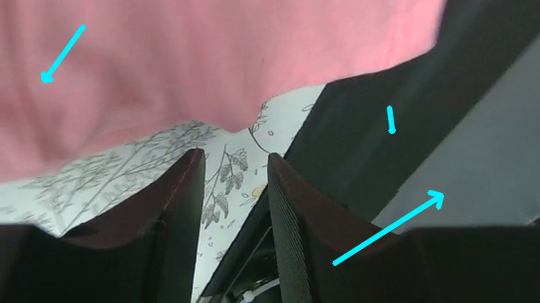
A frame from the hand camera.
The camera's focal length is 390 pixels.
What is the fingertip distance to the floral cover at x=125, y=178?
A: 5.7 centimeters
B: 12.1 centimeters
A

